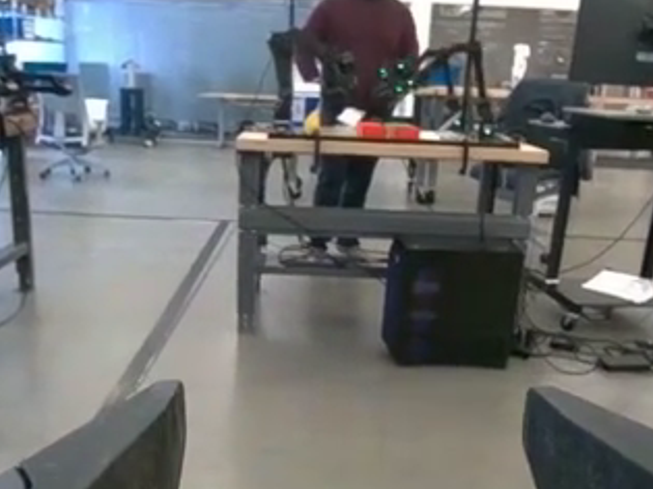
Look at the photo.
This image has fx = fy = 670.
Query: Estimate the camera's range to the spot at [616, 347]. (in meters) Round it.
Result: 2.39 m.
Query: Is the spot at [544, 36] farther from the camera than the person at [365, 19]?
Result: Yes.
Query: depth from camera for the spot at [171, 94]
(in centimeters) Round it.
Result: 493 cm.
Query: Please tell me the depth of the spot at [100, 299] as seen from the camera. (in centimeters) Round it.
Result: 284 cm.
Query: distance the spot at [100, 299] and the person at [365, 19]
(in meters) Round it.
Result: 1.63 m.
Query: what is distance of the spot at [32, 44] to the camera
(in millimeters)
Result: 4764 mm.
